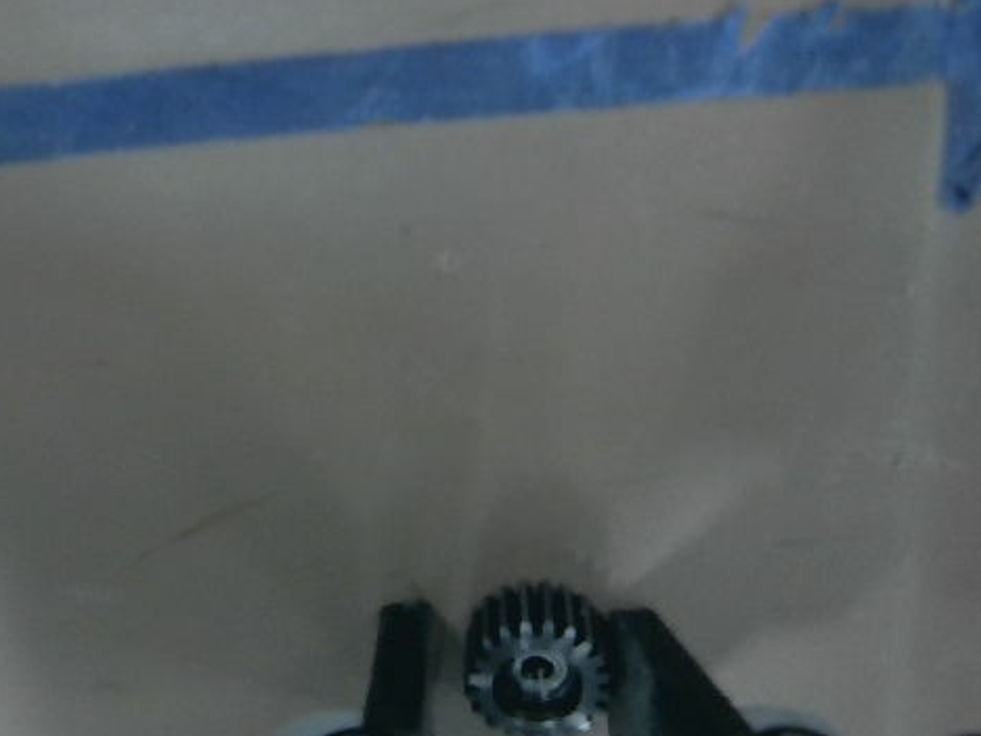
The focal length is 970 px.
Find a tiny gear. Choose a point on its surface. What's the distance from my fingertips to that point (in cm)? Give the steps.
Where the fingertips would meet: pixel (525, 667), depth ≈ 16.0 cm
Tiny gear: pixel (535, 669), depth ≈ 14.4 cm
Ahead = object depth - fingertip depth = 14.4 - 16.0 = -1.6 cm
Right of the fingertips ≈ 0.0 cm
Down from the fingertips ≈ -0.5 cm
Straight-line distance = √(ahead² + right² + down²) = √((-1.6)² + 0.0² + (-0.5)²) = 1.7 cm
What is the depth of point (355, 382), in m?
0.140
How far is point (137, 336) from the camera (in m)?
0.139
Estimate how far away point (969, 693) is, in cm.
15.4
